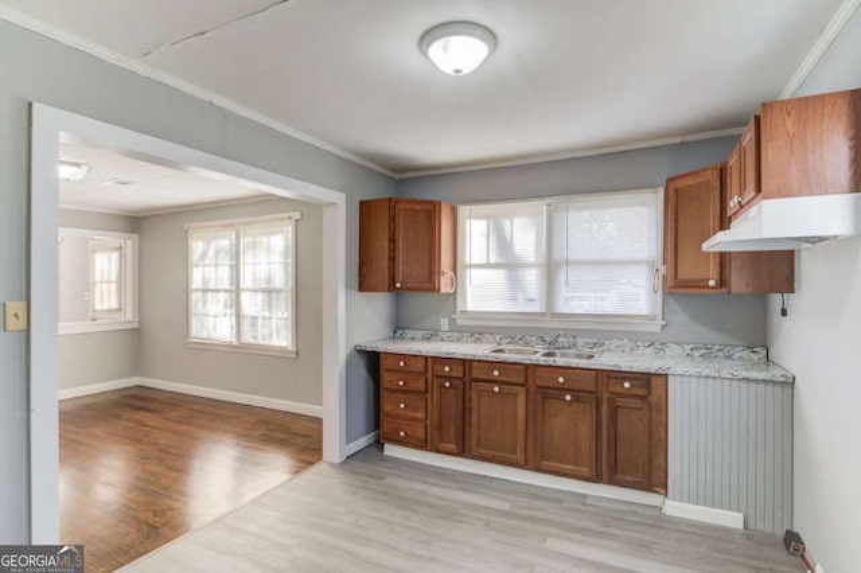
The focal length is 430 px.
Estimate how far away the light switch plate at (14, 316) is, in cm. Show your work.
Edge pixels: (16, 301), (16, 331)
True size ≈ 12.8 cm
Size in the image = 331 - 301 = 30 px
Distance from the camera = focal length · true size / size in the image = 430 · 12.8 / 30 = 183.5 cm
